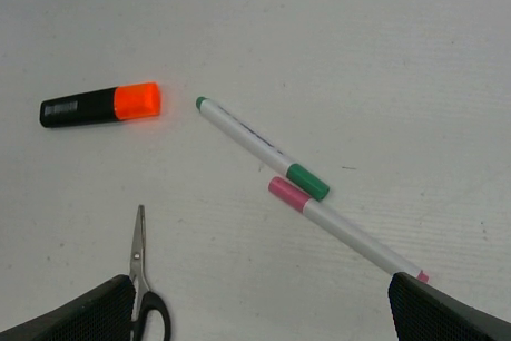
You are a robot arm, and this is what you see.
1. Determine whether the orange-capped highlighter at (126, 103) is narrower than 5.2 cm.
yes
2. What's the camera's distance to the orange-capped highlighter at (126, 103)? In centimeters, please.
That's 33.7 cm.
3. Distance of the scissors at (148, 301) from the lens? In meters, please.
I'd estimate 0.317 m.
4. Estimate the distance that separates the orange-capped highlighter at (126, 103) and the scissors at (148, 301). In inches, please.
Around 6.0 in, point to point.
